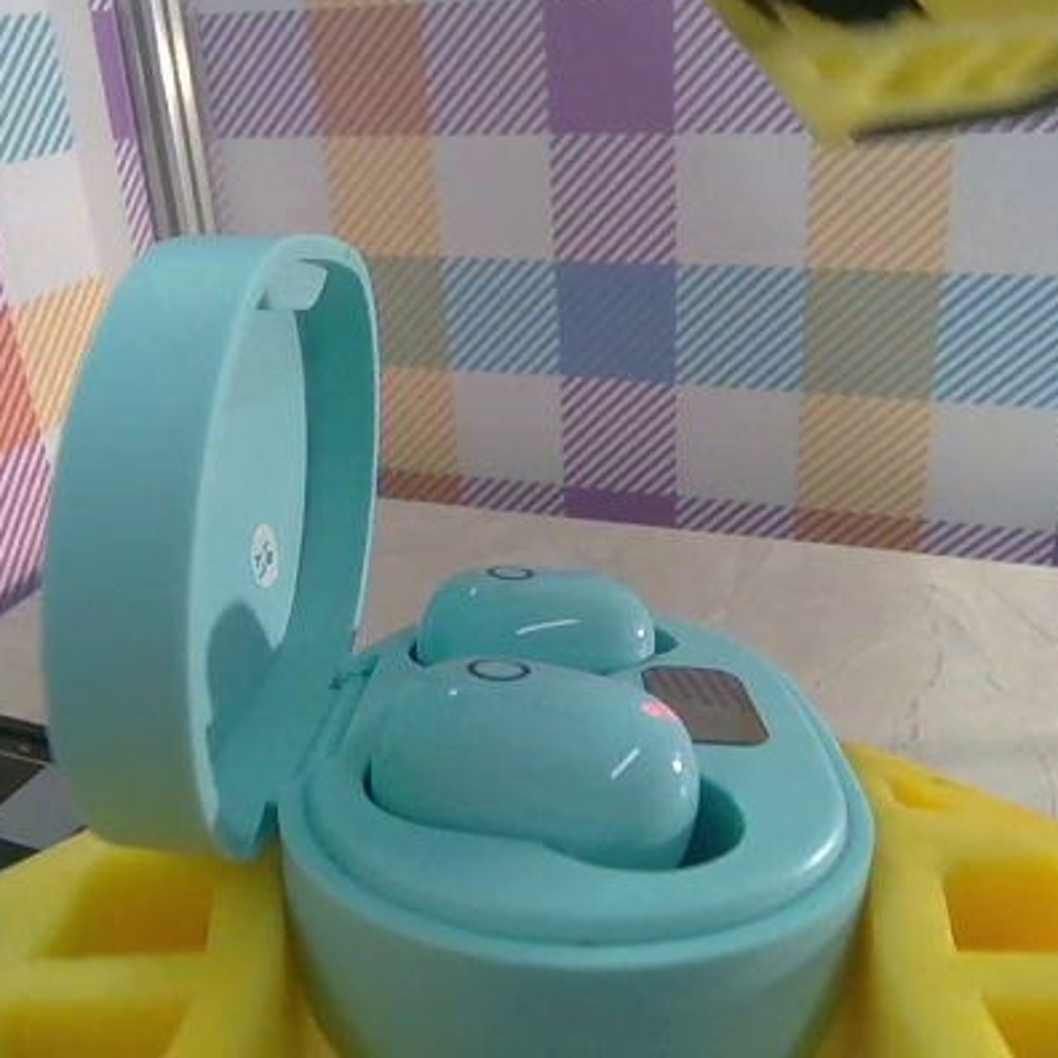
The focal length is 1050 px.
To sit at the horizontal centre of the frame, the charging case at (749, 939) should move left.
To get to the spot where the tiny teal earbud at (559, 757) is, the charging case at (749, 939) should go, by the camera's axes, 1.0 centimetres left, 0.7 centimetres up and 0.6 centimetres forward.
